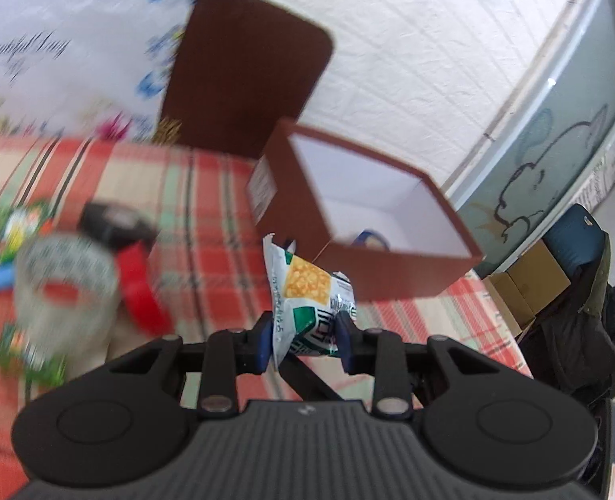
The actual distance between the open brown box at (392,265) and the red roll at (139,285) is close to 212 mm.
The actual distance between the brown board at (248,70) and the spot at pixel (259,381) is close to 369 mm.
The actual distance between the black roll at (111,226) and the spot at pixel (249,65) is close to 276 mm.
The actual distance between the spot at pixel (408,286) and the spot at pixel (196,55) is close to 391 mm.
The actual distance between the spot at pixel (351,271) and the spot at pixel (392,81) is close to 381 mm.
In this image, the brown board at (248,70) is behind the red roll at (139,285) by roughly 176 mm.
